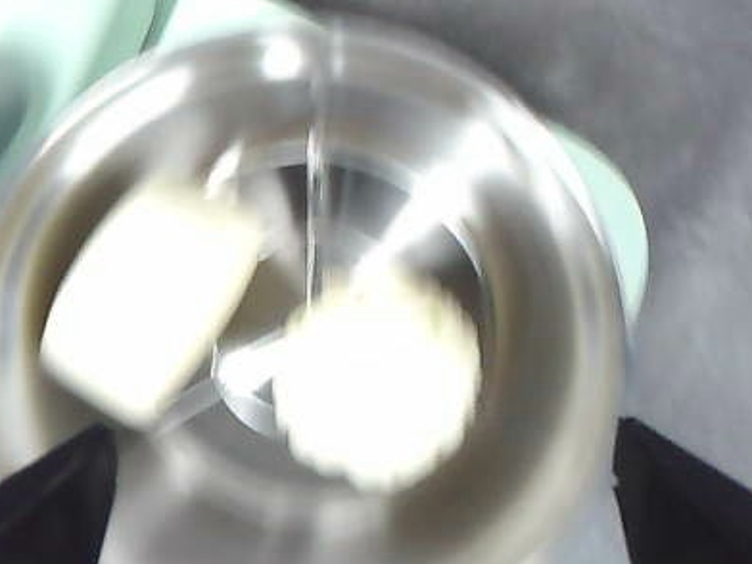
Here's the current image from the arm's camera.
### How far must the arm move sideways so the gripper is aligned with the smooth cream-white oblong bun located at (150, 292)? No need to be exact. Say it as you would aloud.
left five centimetres

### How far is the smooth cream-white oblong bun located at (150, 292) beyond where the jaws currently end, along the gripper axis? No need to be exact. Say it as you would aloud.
nine centimetres

